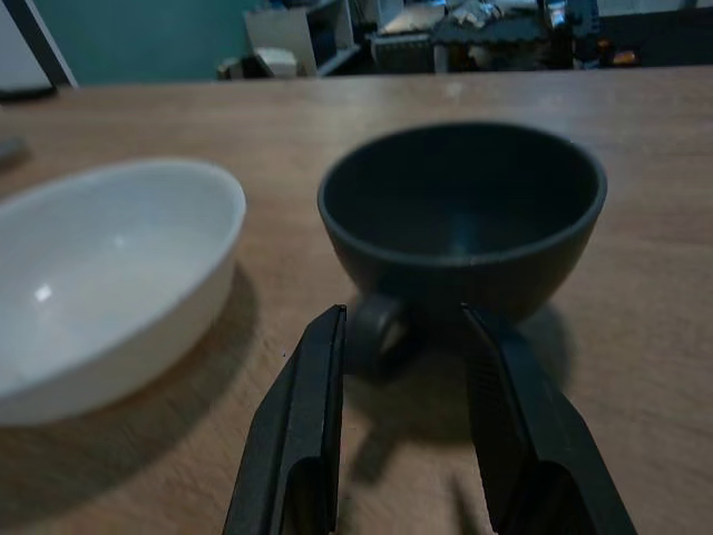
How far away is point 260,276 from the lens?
22.5 centimetres

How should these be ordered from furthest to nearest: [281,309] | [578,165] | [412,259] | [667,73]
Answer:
[667,73]
[281,309]
[578,165]
[412,259]

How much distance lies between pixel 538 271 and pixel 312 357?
72 millimetres

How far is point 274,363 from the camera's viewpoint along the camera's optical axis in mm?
184

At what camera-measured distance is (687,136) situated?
263mm

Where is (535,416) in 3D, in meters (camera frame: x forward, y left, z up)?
(0.070, -0.027, -0.023)

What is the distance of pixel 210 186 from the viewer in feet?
0.768

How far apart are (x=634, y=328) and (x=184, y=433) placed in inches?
6.73

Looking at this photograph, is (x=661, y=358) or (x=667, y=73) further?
(x=667, y=73)

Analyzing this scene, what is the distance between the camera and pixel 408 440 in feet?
0.480

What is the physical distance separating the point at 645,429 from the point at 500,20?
1.670 m

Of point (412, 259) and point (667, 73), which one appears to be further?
point (667, 73)

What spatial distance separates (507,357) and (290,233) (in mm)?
181

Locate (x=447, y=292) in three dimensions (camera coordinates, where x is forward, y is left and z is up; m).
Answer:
(0.118, -0.023, -0.007)

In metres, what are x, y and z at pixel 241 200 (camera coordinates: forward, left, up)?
(0.210, 0.055, 0.030)

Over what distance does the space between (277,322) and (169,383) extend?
5.0cm

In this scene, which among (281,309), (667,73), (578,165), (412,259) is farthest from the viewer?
(667,73)

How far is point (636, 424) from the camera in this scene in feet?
0.456

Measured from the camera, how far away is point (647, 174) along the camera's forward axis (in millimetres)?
242

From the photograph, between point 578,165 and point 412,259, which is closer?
point 412,259

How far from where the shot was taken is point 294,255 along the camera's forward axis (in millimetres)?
233

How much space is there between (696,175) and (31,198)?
34.5 centimetres

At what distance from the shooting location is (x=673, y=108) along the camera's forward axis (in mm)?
292
